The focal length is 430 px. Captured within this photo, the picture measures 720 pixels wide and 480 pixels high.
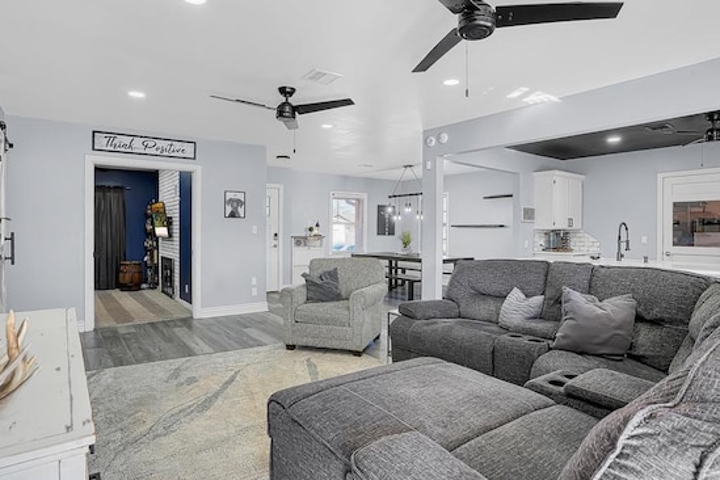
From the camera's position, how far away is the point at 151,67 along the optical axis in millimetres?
3445

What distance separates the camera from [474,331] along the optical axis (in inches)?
119

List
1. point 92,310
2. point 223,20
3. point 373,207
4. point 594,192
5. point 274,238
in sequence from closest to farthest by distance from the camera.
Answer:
point 223,20
point 92,310
point 594,192
point 274,238
point 373,207

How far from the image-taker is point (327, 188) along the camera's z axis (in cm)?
942

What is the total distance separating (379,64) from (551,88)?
1.66m

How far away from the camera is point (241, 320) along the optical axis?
5.74 m

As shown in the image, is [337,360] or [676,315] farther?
[337,360]

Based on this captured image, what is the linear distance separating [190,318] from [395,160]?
4235 millimetres

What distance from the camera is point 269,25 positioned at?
274cm

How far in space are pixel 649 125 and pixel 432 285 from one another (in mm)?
3109

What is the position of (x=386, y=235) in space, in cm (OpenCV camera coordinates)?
(65, -11, 1054)

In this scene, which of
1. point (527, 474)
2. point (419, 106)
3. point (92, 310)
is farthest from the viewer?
point (92, 310)

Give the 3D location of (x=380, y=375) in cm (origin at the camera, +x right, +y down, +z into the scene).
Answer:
(10, 62, 197)

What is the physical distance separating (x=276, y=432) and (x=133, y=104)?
391cm

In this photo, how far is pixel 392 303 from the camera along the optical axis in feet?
22.9

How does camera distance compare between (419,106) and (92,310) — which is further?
(92,310)

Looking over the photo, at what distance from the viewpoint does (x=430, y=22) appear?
2.67m

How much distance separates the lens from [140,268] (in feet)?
29.0

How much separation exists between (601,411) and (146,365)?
363 centimetres

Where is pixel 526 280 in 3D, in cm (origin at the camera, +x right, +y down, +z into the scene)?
(128, 31, 331)

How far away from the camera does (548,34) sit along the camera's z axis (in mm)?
2815

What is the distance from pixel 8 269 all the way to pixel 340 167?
17.7 ft

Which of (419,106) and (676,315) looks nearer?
(676,315)
